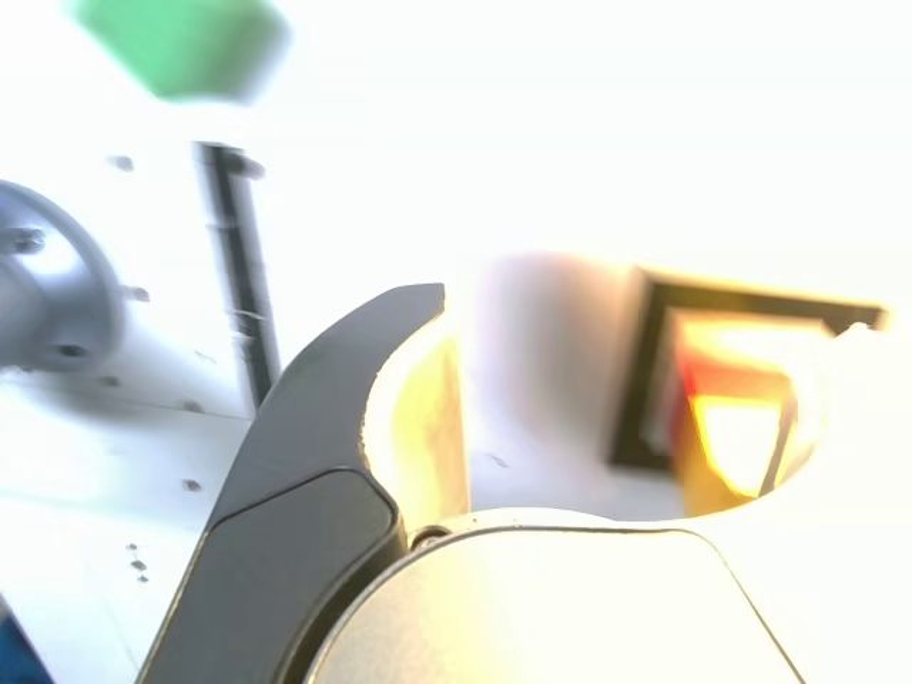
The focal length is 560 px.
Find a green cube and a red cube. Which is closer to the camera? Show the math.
Green cube: pixel (178, 43), depth ≈ 17.7 cm
Red cube: pixel (690, 381), depth ≈ 23.5 cm
Depths: 17.7 < 23.5
Closer to the camera: green cube
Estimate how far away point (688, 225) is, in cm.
21.3
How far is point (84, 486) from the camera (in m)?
0.376
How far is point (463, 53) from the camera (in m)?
0.199
